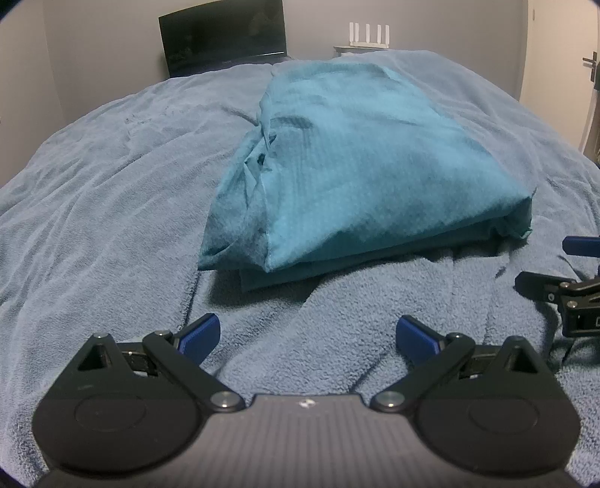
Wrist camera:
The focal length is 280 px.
At what distance from the camera does point (360,444) appear? Tell me briefly. Answer: Maybe 4.5 centimetres.
At what distance from the camera does point (104,69) appear? Tell me briefly. Answer: Maybe 128.4 centimetres.
At what distance from the camera does point (484,132) appear? Tell me briefly. Answer: Maybe 41.2 centimetres.
At what distance from the camera does point (132,88) appear? Tell me briefly. Answer: Maybe 144.5 centimetres.
At what distance from the camera does point (429,173) appear? Tell me briefly. Answer: Maybe 19.5 centimetres.
At what distance from the camera does point (383,374) appear? Tell me briefly. Answer: Maybe 14.5 centimetres.
